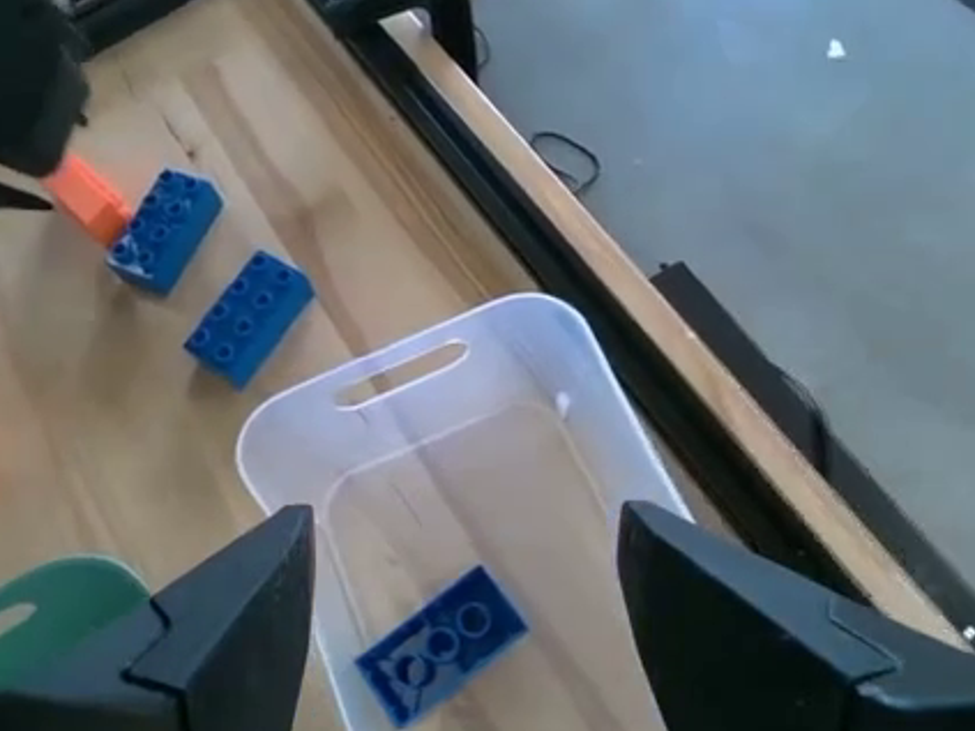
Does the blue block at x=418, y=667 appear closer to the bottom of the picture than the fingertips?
yes
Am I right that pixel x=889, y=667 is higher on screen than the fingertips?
no
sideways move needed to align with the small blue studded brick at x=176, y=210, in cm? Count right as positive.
-13.3
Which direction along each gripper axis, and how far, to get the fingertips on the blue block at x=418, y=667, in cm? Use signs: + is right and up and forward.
(-0.5, -14.3, 14.3)
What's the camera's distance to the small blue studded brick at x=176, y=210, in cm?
40.1
